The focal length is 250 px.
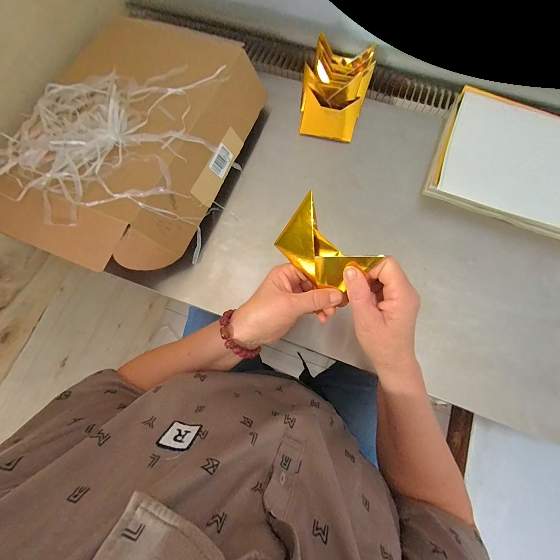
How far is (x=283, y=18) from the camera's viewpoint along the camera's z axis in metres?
0.50

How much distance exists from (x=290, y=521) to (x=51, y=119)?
57.1 centimetres

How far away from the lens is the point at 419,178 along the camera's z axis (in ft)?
1.47

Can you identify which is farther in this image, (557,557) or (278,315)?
(557,557)

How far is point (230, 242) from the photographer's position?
419mm

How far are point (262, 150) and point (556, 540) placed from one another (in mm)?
1122

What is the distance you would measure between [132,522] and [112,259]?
30.1cm

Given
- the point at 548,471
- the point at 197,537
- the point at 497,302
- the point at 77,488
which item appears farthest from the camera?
the point at 548,471

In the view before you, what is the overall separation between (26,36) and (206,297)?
0.48 meters

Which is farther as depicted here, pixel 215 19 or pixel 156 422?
pixel 215 19

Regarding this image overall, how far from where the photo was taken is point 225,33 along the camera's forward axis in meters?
0.54

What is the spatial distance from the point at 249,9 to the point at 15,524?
76.6cm

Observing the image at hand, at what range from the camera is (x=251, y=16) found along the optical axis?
1.662 feet

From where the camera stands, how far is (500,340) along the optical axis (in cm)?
36.4

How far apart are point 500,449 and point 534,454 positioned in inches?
3.86

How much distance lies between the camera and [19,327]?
20.76 inches

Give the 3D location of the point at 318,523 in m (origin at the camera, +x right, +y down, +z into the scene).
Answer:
(0.029, 0.182, 0.189)

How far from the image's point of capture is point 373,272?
26.0 centimetres

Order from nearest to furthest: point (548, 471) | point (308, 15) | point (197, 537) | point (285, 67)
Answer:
point (197, 537)
point (308, 15)
point (285, 67)
point (548, 471)

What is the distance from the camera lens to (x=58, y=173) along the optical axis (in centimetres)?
33.6

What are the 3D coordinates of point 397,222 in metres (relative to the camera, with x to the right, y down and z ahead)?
(0.199, -0.097, 0.428)

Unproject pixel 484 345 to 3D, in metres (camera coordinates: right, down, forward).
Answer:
(0.295, 0.094, 0.363)

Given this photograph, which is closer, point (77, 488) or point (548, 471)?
point (77, 488)
